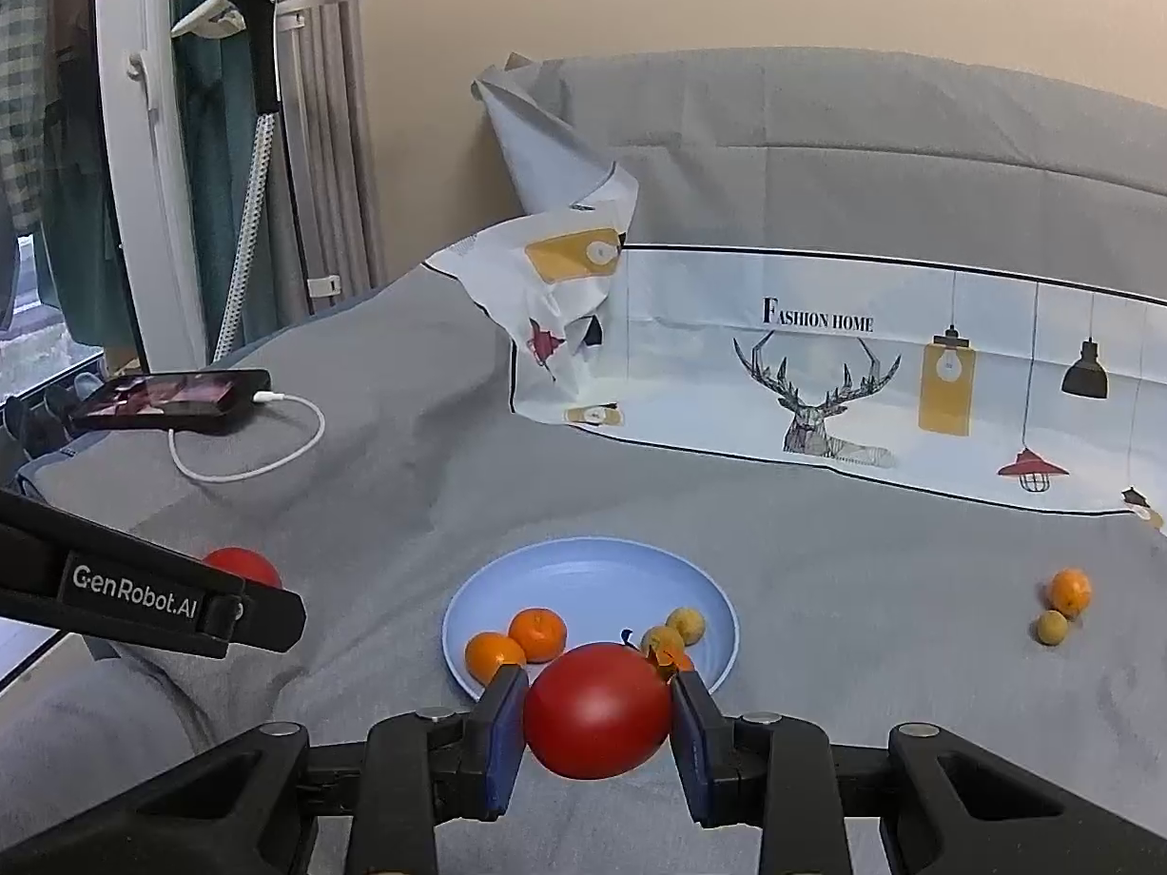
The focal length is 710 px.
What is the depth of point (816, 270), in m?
0.73
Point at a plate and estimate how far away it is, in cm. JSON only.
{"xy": [604, 586], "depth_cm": 52.9}
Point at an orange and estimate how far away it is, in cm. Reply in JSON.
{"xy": [535, 629], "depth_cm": 46.0}
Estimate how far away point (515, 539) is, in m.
0.58
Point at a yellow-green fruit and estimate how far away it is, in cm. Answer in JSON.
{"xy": [689, 620], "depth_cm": 47.5}
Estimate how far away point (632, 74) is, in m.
0.74
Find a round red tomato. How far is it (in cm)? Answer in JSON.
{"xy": [598, 706], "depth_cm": 12.8}
